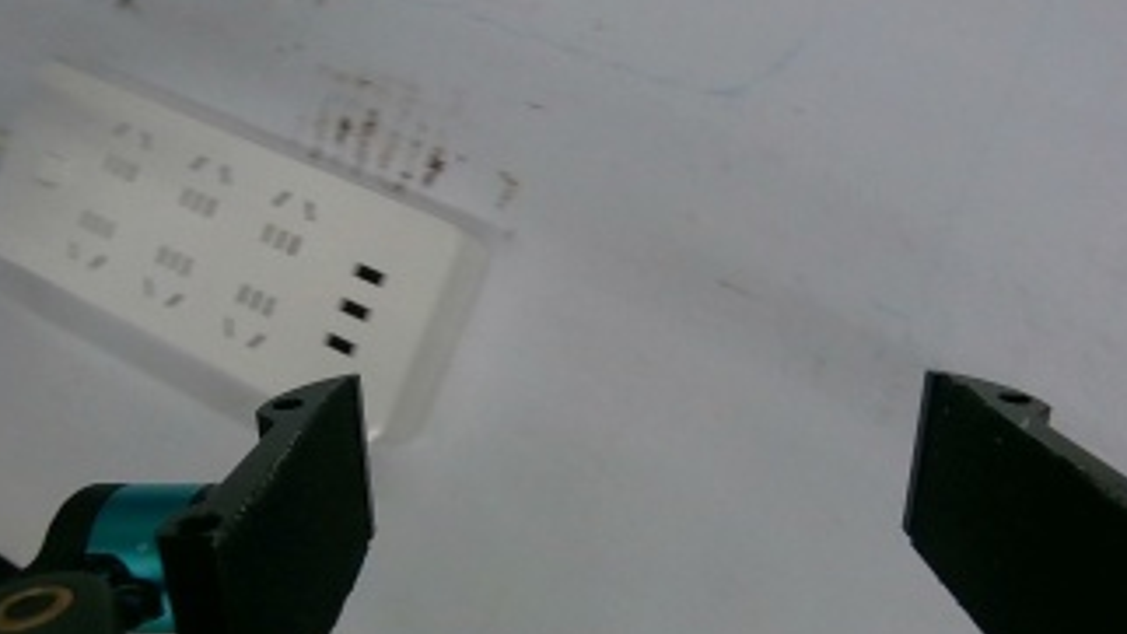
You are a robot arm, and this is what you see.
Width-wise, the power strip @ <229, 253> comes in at 8.6 centimeters.
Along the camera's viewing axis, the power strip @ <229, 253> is 29.5 centimeters out.
